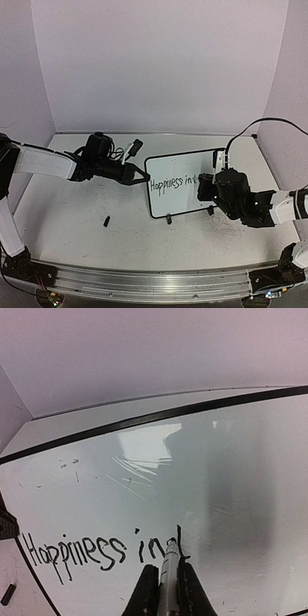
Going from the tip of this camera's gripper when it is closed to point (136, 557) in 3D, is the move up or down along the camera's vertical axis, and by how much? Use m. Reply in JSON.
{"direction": "down", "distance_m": 0.024}

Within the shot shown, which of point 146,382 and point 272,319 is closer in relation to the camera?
point 272,319

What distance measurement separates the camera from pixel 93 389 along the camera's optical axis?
66.4 centimetres

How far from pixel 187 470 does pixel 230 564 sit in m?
0.082

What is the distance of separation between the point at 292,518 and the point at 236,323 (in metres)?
0.459

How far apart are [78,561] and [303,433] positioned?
8.08 inches

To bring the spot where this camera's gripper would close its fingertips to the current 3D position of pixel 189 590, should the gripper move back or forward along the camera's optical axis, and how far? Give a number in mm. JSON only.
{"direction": "back", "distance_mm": 26}

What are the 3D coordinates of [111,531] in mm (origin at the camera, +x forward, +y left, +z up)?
(163, 33, -53)

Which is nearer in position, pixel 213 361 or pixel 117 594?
pixel 117 594

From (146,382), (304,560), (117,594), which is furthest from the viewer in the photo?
(146,382)

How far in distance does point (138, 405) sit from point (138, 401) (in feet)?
0.084

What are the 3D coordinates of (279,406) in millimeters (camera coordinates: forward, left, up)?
(125, -81, 36)

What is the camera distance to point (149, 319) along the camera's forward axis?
0.461 metres

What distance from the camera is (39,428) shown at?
0.689 m

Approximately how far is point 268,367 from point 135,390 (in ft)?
1.232

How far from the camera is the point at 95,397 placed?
68.8cm

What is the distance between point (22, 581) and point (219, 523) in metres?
0.347

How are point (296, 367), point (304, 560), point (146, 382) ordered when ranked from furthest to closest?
point (146, 382) → point (296, 367) → point (304, 560)

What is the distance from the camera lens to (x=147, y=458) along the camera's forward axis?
147mm

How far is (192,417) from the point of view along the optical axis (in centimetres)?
13.7

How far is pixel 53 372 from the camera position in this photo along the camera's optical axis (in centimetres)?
64.8

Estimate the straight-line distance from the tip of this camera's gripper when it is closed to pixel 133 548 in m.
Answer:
0.075

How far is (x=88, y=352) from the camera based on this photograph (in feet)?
1.858

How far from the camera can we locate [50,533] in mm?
174

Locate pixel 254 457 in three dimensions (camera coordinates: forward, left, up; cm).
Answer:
(13.5, -6.6, 0.3)

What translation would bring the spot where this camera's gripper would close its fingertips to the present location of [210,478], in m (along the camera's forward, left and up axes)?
(0.050, -0.029, 0.041)

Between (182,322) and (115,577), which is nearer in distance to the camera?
(115,577)
